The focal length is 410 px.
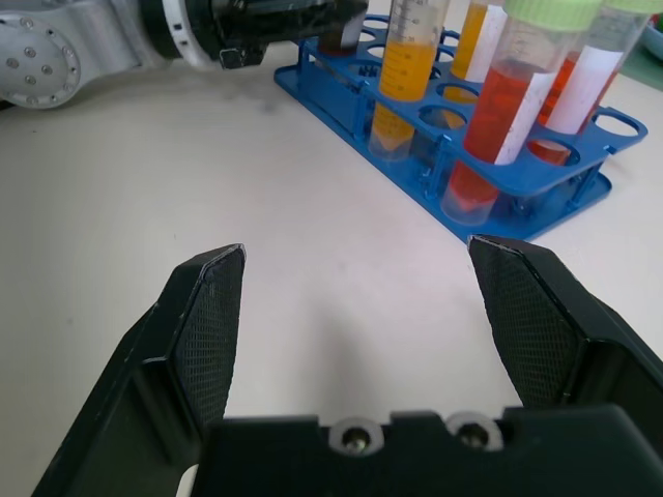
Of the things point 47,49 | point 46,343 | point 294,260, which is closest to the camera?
point 46,343

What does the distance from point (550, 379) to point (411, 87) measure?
0.20 metres

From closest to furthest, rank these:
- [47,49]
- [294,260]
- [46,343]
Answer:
1. [46,343]
2. [294,260]
3. [47,49]

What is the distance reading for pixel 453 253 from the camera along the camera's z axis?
0.745ft

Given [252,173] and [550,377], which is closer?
[550,377]

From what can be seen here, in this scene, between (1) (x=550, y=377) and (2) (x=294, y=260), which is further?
(2) (x=294, y=260)

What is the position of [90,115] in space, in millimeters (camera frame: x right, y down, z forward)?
(-164, -93, 283)

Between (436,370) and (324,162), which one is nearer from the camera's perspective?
(436,370)

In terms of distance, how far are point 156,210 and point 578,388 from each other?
21.1 cm

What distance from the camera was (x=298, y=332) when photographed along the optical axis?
0.589 ft

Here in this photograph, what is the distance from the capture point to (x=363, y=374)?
0.554ft

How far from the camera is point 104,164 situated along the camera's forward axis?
0.810 ft

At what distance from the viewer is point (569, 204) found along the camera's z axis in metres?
0.25

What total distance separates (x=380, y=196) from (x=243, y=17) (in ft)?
0.46

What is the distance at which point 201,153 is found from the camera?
0.865 feet

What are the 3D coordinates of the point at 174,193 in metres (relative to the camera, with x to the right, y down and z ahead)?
(-0.087, -0.032, 0.235)

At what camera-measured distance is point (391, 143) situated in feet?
0.86

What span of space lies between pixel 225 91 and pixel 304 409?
26.1cm

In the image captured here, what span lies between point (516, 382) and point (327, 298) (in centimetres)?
11.9

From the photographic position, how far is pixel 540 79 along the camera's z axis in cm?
17.3

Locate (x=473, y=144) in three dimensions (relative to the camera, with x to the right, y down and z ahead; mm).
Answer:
(74, -52, 205)

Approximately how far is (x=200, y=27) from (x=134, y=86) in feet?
0.31

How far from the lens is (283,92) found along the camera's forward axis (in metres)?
0.33
